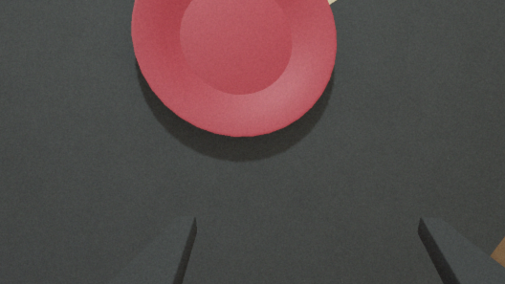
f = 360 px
The plate at (x=233, y=34) sideways from the fingers: how far?
A) left by 6.1 centimetres
B) right by 6.1 centimetres
Answer: A)
Side of point (x=169, y=37) with respect to the end effector: left or right?
A) left
B) right
Answer: A)
Robot, how far forward along the gripper's axis is the plate at (x=233, y=34) from your fingertips?
A) 10.2 centimetres
B) 33.4 centimetres
C) 5.6 centimetres
D) 18.5 centimetres
Answer: B)
After a 10 centimetres push forward along its pointing axis, is the end effector still shy of point (x=83, y=111)?
A) No
B) Yes
Answer: B)
How far forward until the jaws are level with point (x=169, y=37)?
A) 60.9 centimetres
B) 30.7 centimetres
Answer: B)
